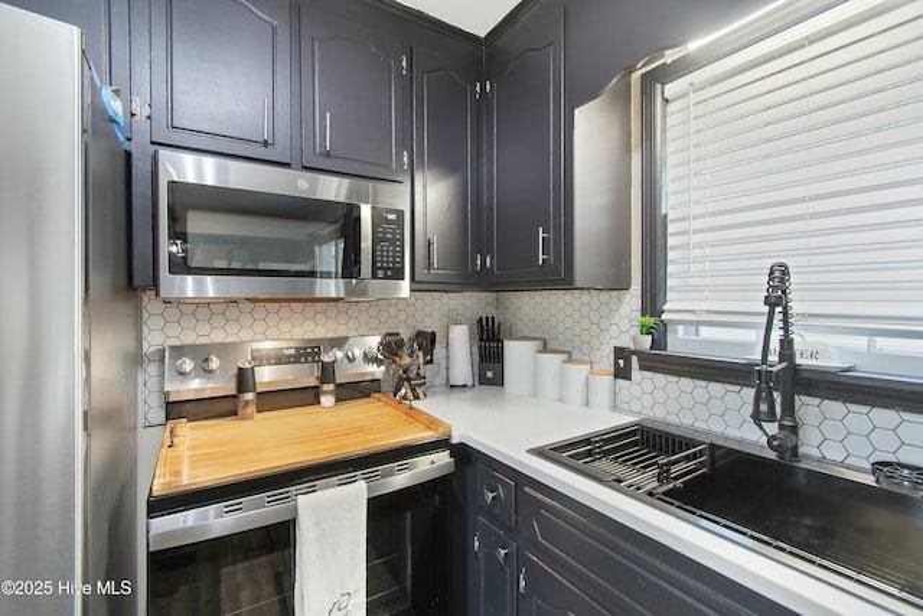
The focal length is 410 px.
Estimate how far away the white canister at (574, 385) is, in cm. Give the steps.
Endpoints: (576, 359), (574, 405)
Real span ≈ 18.9 cm
Span in the image = √((576 − 574)² + (405 − 359)²) = 46 px
Depth = focal length × real span / span in the image = 410 × 18.9 / 46 = 168.5 cm
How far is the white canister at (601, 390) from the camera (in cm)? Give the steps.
Endpoints: (601, 369), (601, 409)
Real span ≈ 16.0 cm
Span in the image = 409 − 369 = 40 px
Depth = focal length × real span / span in the image = 410 × 16.0 / 40 = 164.0 cm
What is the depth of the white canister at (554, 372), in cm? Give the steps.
Endpoints: (554, 349), (544, 399)
Real span ≈ 22.1 cm
Span in the image = √((554 − 544)² + (399 − 349)²) = 51 px
Depth = focal length × real span / span in the image = 410 × 22.1 / 51 = 177.7 cm
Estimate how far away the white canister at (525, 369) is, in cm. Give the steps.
Endpoints: (523, 336), (523, 395)
Real span ≈ 27.2 cm
Span in the image = 395 − 336 = 59 px
Depth = focal length × real span / span in the image = 410 × 27.2 / 59 = 189.0 cm
